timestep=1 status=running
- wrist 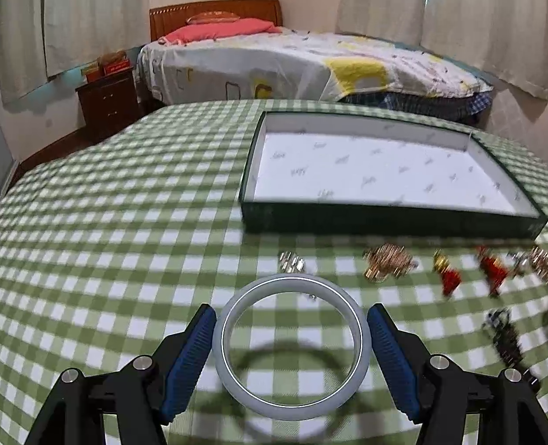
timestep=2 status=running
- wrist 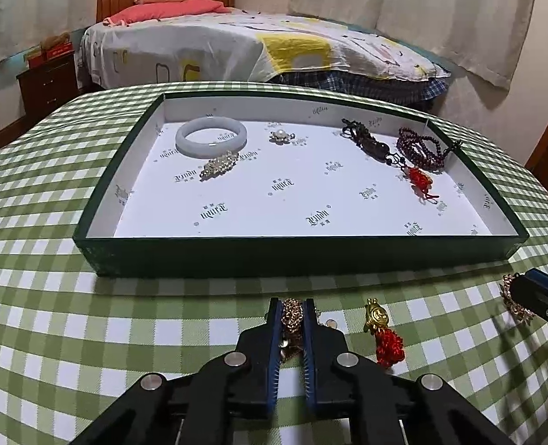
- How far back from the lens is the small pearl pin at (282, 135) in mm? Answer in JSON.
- {"estimate_mm": 261}
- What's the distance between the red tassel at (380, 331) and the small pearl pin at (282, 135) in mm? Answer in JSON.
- {"estimate_mm": 202}
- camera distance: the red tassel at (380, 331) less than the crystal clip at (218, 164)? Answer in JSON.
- {"estimate": true}
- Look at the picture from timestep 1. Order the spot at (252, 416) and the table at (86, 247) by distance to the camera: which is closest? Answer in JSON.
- {"estimate": "spot at (252, 416)"}
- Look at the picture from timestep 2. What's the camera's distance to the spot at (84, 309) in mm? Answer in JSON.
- {"estimate_mm": 122}
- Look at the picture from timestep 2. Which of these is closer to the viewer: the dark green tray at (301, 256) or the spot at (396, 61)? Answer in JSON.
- {"estimate": "dark green tray at (301, 256)"}
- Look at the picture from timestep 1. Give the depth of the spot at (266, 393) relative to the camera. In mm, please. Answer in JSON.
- {"estimate_mm": 130}
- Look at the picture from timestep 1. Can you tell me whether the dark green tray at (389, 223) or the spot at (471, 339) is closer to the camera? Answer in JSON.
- {"estimate": "spot at (471, 339)"}
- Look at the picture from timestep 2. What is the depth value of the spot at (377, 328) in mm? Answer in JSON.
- {"estimate_mm": 131}
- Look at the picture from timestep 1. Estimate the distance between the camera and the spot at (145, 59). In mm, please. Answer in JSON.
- {"estimate_mm": 1654}
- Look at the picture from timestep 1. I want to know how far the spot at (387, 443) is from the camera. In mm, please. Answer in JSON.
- {"estimate_mm": 100}
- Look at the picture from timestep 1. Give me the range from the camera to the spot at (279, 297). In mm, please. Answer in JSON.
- {"estimate_mm": 178}
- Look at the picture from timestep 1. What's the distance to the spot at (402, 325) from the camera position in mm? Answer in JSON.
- {"estimate_mm": 157}
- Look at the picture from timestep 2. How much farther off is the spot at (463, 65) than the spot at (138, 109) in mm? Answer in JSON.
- {"estimate_mm": 782}
